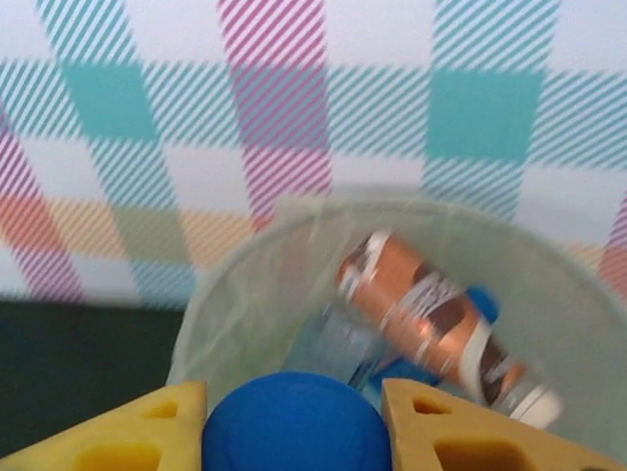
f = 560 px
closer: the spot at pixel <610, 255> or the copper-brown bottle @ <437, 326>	copper-brown bottle @ <437, 326>
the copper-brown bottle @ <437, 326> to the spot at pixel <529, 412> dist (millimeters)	71
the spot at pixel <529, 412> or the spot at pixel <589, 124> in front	spot at pixel <529, 412>
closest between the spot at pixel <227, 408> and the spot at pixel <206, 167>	spot at pixel <227, 408>
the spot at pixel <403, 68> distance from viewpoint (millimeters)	454
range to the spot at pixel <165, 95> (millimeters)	514
